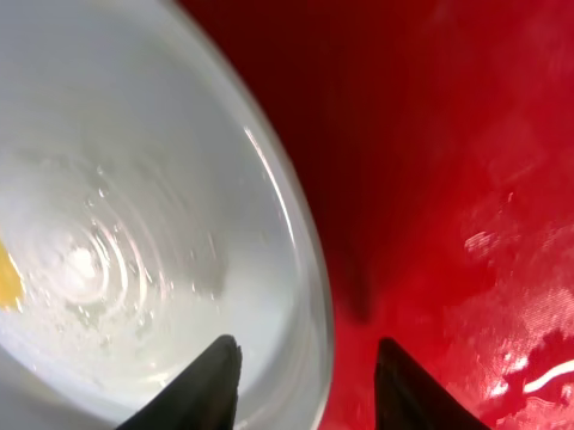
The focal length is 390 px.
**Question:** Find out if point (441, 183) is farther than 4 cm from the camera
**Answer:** Yes.

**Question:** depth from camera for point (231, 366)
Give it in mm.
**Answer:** 90 mm.

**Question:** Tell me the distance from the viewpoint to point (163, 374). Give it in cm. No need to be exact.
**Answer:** 14 cm.

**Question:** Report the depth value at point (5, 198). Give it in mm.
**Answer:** 132 mm.

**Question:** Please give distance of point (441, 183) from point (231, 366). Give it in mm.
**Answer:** 64 mm.

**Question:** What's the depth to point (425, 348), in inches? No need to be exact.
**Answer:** 4 in.

